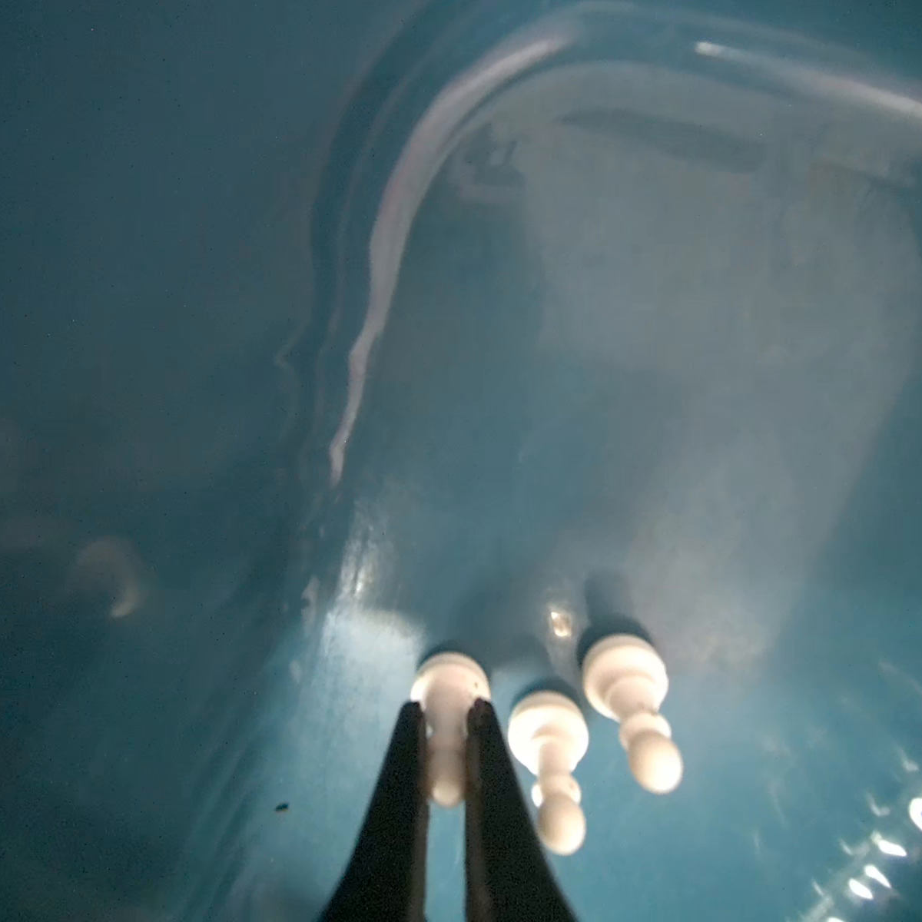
The gripper tips — how far from the white pawn at column 449, row 677? Answer in meters. Roughly is fine. Answer in a sentence. From the fingertips, the distance to the white pawn at column 449, row 677 comes to 0.01 m.
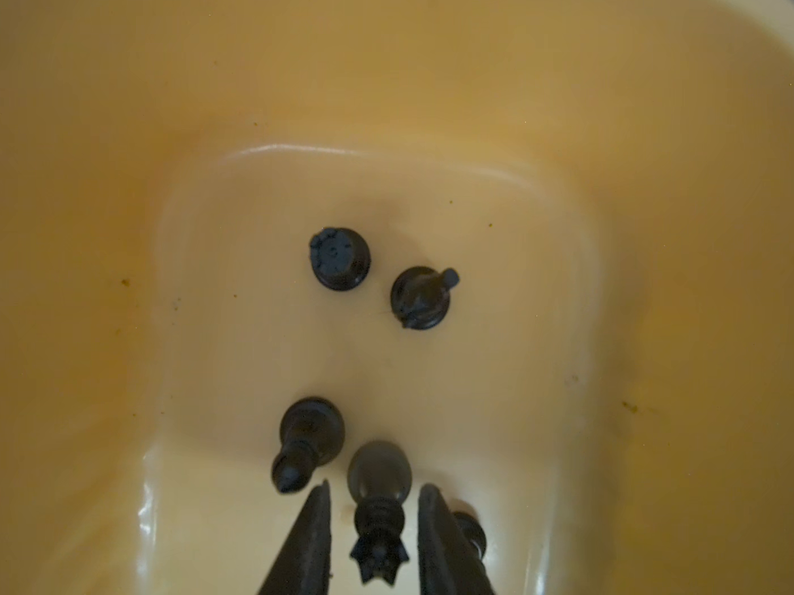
The gripper tips — how far from the yellow tray at column 14, row 256? Answer in meters. Roughly is fine. Answer in a sentence. From the fingertips, the distance to the yellow tray at column 14, row 256 comes to 0.10 m.
